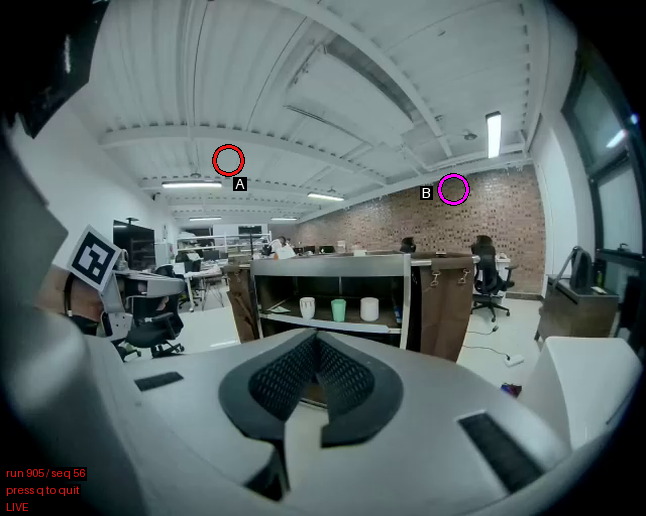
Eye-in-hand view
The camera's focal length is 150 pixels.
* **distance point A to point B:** 14.9 feet
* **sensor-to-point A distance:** 7.5 feet
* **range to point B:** 8.1 feet
